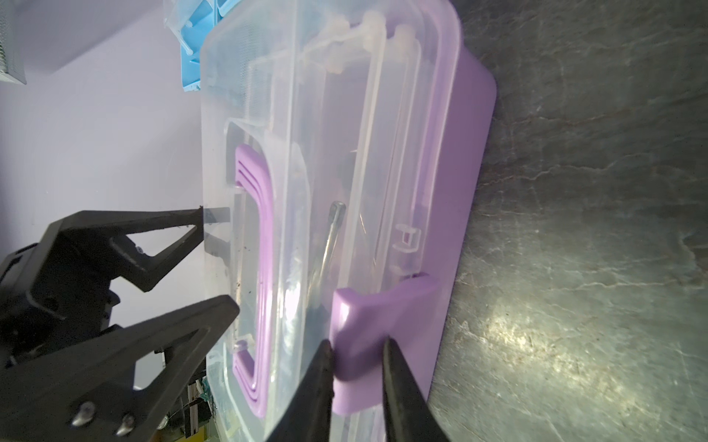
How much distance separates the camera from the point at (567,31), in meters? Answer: 0.122
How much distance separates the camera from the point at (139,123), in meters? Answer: 0.555
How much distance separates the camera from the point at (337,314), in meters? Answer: 0.088
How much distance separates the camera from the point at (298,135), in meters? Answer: 0.095
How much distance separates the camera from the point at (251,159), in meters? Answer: 0.112
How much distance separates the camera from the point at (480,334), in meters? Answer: 0.163
